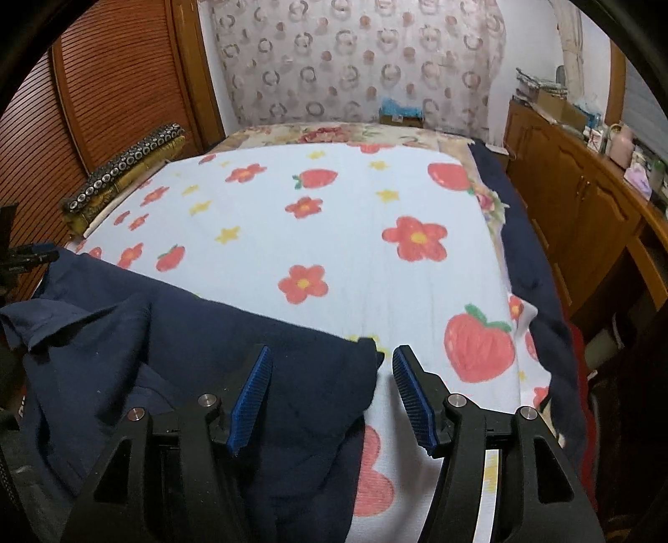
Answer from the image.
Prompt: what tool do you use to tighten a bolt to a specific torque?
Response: A torque wrench

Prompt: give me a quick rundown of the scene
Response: It's a bedroom seen from above a bed covered with a white fruit-and-flower print sheet, with a crumpled navy cloth at the near left. A patterned curtain hangs at the far end, and wooden furniture with assorted items on top runs along the right. Two black gripper jaws with blue pads are in the foreground.

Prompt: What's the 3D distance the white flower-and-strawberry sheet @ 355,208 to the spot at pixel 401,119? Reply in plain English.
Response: About 163.0 cm apart.

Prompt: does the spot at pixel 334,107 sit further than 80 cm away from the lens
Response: Yes.

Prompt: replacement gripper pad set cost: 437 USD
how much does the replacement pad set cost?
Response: The replacement pad set costs 437 USD.

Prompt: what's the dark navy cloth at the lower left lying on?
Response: It's lying partly over the white printed sheet on the bed.

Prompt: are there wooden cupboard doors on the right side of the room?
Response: Yes, there are wooden cupboard doors along the right side.

